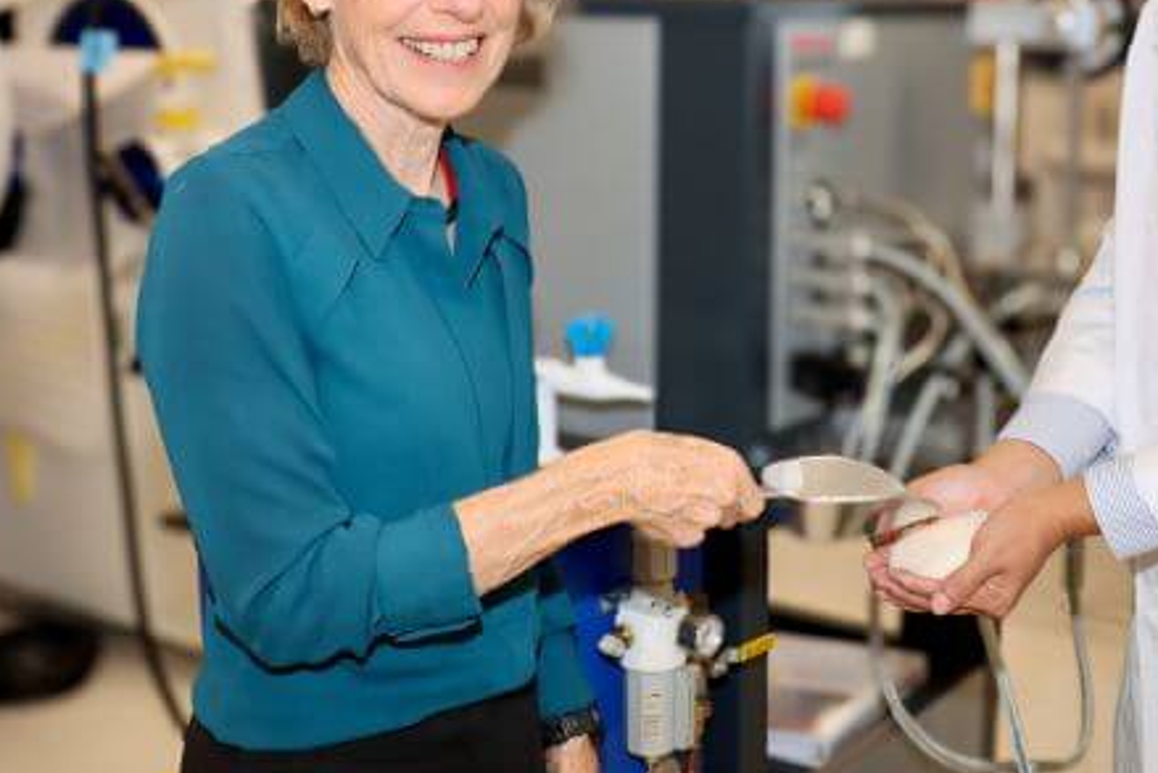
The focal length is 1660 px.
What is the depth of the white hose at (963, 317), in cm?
233.6
